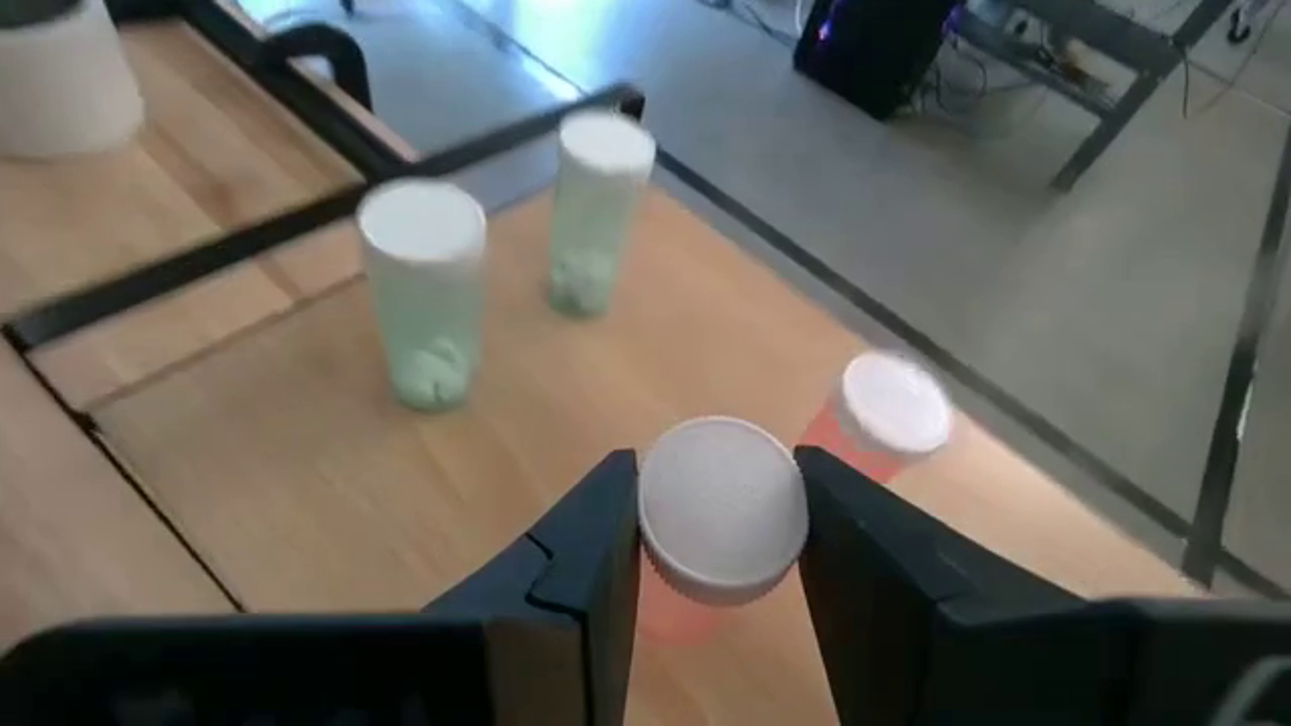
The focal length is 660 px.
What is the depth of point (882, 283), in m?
1.938
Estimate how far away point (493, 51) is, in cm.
224.7
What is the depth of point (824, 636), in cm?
8.7
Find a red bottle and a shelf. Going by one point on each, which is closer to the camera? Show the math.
Red bottle: at (721, 513), depth: about 8.9 cm
Shelf: at (265, 503), depth: about 15.7 cm
Depths: 8.9 < 15.7
Closer to the camera: red bottle
